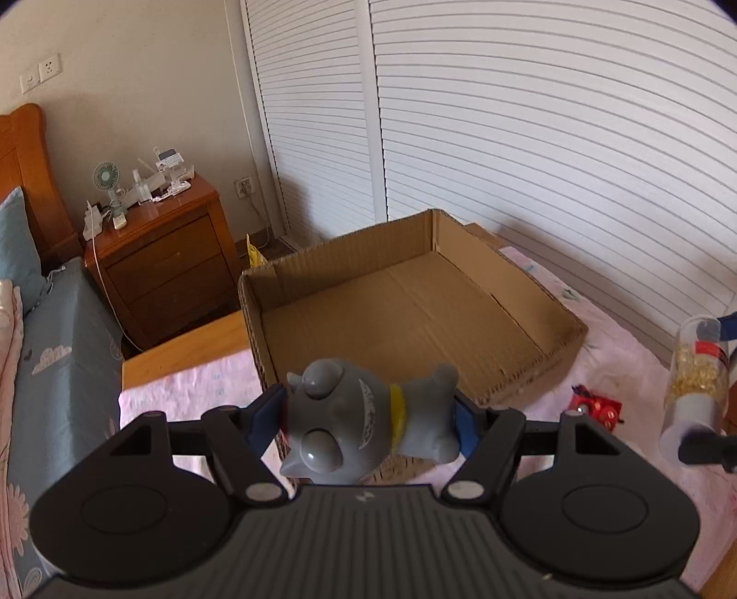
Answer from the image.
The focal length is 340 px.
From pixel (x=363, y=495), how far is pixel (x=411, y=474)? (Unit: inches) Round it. They're about 8 in apart.
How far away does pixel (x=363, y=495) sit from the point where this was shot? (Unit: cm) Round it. It's about 6 cm away.
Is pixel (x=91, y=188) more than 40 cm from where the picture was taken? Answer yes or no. Yes.
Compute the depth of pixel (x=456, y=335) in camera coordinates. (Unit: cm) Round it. Maybe 33 cm.
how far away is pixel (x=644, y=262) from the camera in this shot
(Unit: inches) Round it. The depth is 15 in.
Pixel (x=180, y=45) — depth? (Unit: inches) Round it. That's 34 in.
